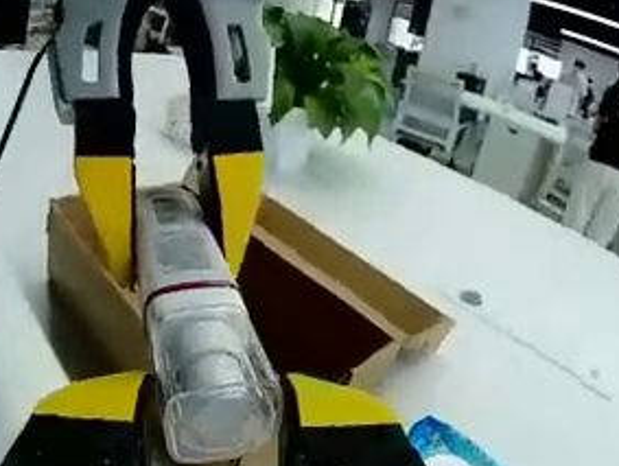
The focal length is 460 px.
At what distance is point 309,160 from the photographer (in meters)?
0.967

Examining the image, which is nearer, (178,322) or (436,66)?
(178,322)

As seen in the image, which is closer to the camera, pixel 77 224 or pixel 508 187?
pixel 77 224

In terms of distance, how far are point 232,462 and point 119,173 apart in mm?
181

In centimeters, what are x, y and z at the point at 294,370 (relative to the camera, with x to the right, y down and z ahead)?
(-1.0, 12.3, 40.2)

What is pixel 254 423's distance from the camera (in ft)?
0.321

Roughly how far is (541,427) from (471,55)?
214.61 inches

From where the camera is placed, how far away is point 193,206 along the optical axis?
0.566 feet

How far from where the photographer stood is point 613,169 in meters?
2.301

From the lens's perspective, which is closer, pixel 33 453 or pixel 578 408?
pixel 33 453

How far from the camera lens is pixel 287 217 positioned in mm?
593

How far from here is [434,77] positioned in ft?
10.808

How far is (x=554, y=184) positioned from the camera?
2.999m

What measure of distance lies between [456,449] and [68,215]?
394 millimetres

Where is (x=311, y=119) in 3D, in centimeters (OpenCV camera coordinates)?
(0.6, -18.4, 74.0)

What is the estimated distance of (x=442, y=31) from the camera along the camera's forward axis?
511.0 centimetres

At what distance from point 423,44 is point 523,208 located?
4.817 metres

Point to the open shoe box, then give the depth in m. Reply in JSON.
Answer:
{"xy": [309, 294], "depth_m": 0.390}
